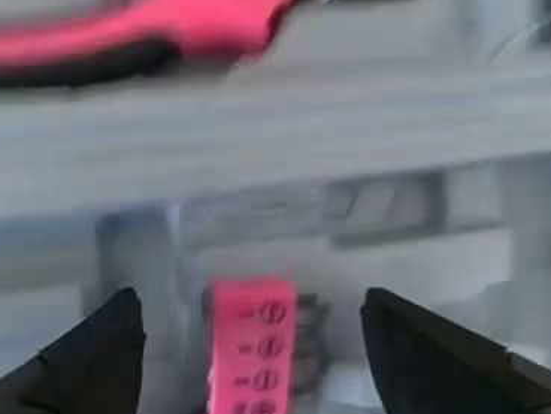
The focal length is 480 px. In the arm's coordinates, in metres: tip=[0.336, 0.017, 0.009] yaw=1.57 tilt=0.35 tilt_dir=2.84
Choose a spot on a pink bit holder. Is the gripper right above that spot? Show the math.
Pink bit holder: pixel (248, 365)
Going straight down, the gripper lands at: (259, 319)
Error right in the picture ≈ -0.004 m
Error up in the picture ≈ -0.009 m
Picture right, in the arm's axes = (cos(yaw), sin(yaw)) = (cos(1.57), sin(1.57)) = (0.001, 1.000)
Picture up, in the arm's axes = (-sin(yaw), cos(yaw)) = (-1.000, 0.001)
Move = error right × picture right + error up × picture up = -0.004 × (0.001, 1.000) + (-0.009) × (-1.000, 0.001) = (0.009, -0.004) m
Goal = tip + move = (0.336, 0.017) + (0.009, -0.004) = (0.345, 0.013) m
Length of the move = √(0.009² + (-0.004)²) = 0.010 m
Lined up (within 0.02 m)? 0.010 < 0.02, so yes
